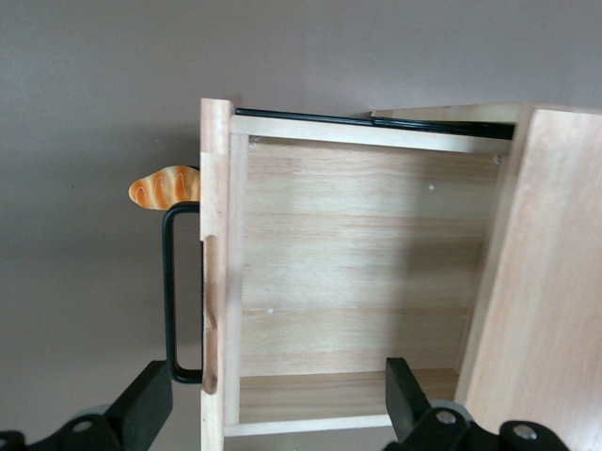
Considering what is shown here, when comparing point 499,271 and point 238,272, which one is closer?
point 499,271

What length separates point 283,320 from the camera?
1.269 feet

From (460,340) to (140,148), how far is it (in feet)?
1.61

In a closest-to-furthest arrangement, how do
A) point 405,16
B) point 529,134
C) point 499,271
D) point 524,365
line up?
point 529,134, point 499,271, point 524,365, point 405,16

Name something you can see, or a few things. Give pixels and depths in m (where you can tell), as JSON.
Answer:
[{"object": "black handle", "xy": [171, 292]}, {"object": "small toy bread", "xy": [165, 186], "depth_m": 0.497}]

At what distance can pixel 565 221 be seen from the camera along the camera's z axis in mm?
267

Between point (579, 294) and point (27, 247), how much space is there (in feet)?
2.18

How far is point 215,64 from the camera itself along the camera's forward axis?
0.50 metres

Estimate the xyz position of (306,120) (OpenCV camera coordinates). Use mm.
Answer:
(2, -81, 269)

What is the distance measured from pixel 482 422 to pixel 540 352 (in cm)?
7.8

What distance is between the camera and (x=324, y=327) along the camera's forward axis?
397 millimetres

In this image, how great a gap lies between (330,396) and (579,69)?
63.1 cm

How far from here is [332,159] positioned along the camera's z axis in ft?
1.13

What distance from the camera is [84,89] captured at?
0.48 metres

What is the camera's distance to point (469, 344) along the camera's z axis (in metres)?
0.30

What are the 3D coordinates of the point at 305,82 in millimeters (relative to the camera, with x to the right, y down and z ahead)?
(2, -213, 521)

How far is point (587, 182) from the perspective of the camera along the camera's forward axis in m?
0.26
